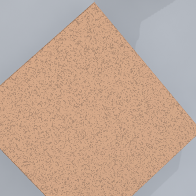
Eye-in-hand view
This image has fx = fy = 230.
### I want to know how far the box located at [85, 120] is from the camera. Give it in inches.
About 6.8 in.

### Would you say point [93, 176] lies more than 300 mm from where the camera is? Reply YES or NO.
NO

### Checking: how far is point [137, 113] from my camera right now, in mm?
It's 180 mm away.

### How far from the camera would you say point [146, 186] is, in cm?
I'd say 20.6 cm.

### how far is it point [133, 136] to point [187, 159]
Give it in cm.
I'd say 6.6 cm.

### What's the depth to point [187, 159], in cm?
About 21.3 cm from the camera.

